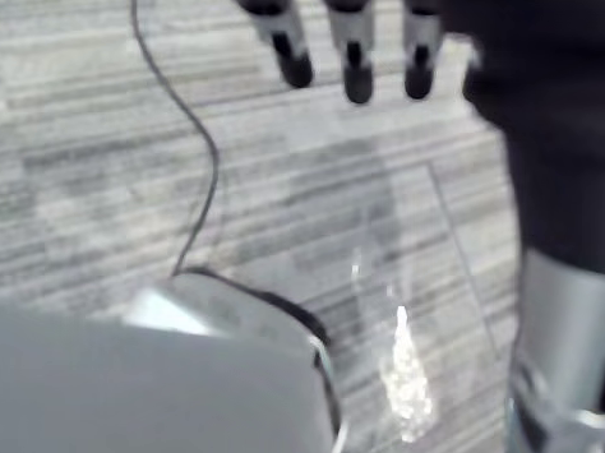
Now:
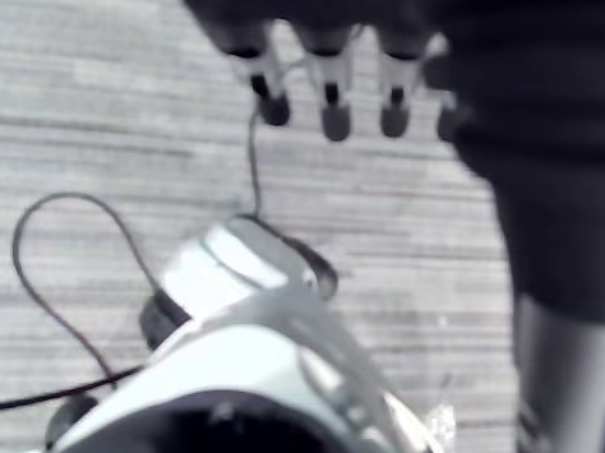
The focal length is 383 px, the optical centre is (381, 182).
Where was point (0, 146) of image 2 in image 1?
out of view
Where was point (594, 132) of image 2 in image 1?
on the gripper
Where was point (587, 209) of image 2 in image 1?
on the gripper
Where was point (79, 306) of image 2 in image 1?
out of view
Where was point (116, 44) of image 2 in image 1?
out of view
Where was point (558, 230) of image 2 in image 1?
on the gripper
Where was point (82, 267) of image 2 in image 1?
out of view
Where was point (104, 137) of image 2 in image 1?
out of view
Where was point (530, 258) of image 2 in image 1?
on the gripper
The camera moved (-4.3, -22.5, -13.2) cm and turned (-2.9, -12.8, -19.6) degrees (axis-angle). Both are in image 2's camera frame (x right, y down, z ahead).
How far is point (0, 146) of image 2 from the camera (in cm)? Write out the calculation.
Match in image 1: out of view, so can't triangulate
Estimated depth ≈ 58.5 cm
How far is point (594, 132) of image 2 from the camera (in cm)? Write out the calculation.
Match in image 1: it moves with the camera, so can't triangulate
Estimated depth ≈ 5.5 cm
